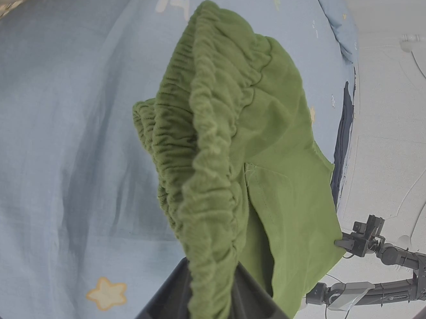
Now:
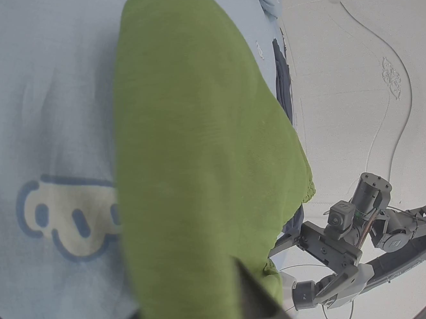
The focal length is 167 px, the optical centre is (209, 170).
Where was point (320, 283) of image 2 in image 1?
[331, 288]
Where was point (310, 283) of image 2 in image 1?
[323, 284]
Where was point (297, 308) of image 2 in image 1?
[307, 301]
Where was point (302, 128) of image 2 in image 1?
[353, 161]
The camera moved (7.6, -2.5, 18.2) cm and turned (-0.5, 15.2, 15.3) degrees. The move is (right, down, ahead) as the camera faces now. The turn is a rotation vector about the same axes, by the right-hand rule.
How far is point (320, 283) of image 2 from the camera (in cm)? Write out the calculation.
In image 1: (331, 288)
Lens distortion: too large to triangulate
Depth: about 36.7 cm
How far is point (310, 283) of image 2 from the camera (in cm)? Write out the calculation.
In image 1: (323, 284)
Lens distortion: too large to triangulate
Depth: about 37.7 cm
